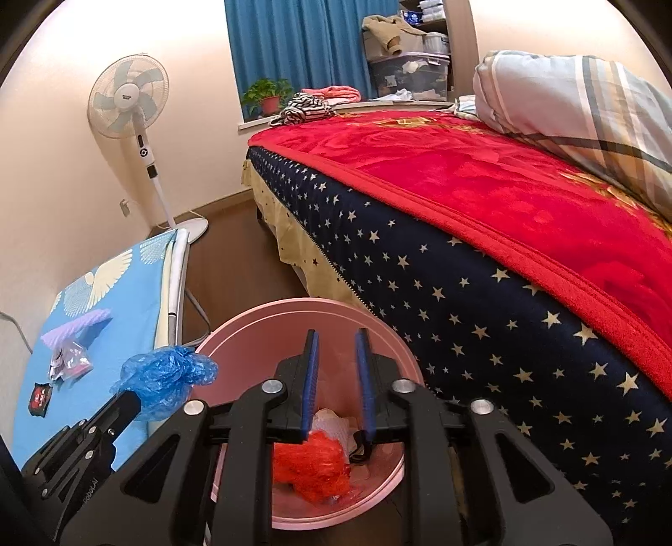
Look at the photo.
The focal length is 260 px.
Q1. Point (x=260, y=174) is how far from the camera?
[A] 19.4 cm
[B] 36.9 cm
[C] 70.5 cm
[D] 10.1 cm
A1. [C] 70.5 cm

Q2. quick q: point (x=234, y=187) under 300 cm from the cam?
[A] No
[B] Yes
A2. [B] Yes

Q3. the depth at point (x=294, y=133)?
[A] 60.5 cm
[B] 33.4 cm
[C] 18.4 cm
A3. [A] 60.5 cm

